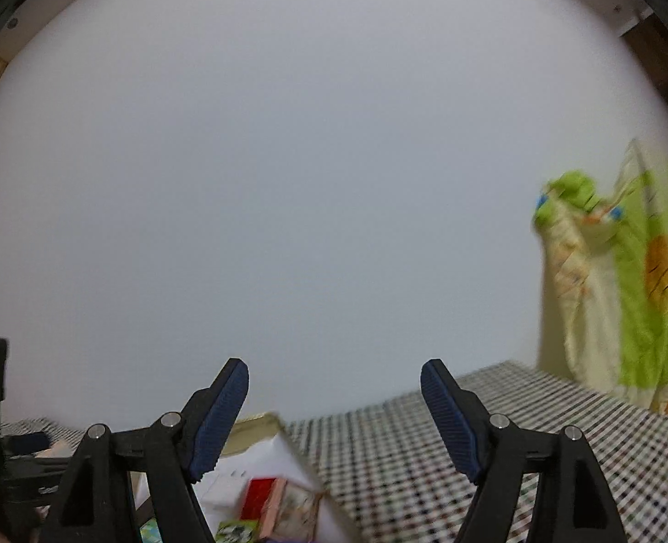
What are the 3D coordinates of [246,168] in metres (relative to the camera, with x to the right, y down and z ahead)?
(-0.122, -0.145, 0.369)

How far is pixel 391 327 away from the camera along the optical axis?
1.288 feet

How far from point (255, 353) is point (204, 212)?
8.26 inches

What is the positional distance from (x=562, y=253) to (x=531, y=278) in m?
0.079

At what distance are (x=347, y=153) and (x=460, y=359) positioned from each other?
36.3 centimetres

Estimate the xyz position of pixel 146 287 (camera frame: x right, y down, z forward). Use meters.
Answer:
(-0.275, 0.020, 0.351)

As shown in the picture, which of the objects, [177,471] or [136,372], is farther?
[136,372]

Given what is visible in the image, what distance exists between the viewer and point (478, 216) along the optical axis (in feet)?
1.360

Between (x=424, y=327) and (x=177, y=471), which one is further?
(x=424, y=327)

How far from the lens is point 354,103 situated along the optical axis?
385mm

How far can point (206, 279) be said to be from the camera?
1.189 feet

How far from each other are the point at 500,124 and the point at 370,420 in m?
0.563

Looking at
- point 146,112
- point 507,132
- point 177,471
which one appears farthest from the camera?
point 507,132

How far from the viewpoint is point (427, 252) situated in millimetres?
401

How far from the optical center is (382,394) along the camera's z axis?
38.9 centimetres

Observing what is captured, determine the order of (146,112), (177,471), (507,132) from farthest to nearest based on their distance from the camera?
(507,132)
(146,112)
(177,471)

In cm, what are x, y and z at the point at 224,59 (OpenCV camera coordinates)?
(-18.3, -35.9, 35.1)

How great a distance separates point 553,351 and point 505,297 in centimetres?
18.7

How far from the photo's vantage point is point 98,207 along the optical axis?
33.9cm

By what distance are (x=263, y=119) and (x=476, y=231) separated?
37.1cm

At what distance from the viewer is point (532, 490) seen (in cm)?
13.6

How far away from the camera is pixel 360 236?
38.9 centimetres

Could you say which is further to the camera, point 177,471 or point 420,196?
point 420,196
